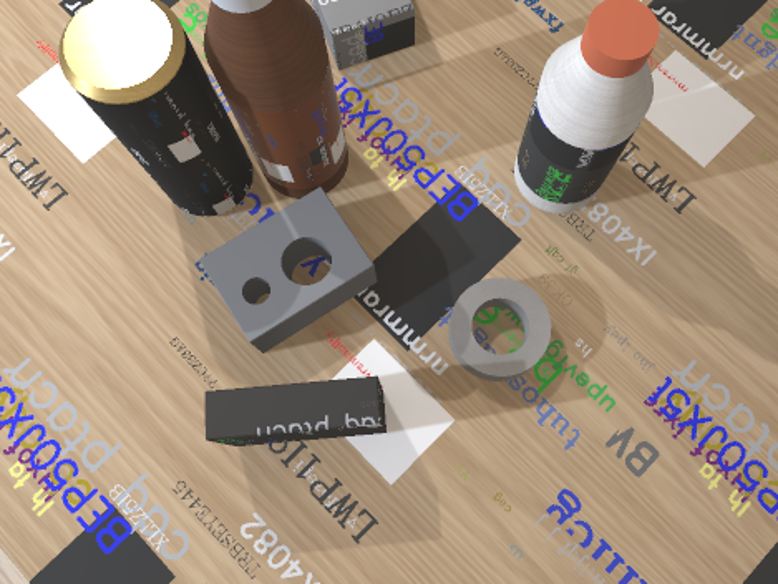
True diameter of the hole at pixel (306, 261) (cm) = 2.7
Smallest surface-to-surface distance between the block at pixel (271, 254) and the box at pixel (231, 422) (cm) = 2.8
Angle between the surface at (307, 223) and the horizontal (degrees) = 0
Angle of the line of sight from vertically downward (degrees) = 16
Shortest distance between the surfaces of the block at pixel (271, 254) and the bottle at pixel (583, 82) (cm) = 10.3
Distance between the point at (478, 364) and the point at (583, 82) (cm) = 15.2
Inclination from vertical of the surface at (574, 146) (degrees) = 0
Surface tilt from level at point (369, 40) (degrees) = 90
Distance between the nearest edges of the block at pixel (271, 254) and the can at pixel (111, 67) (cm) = 2.9
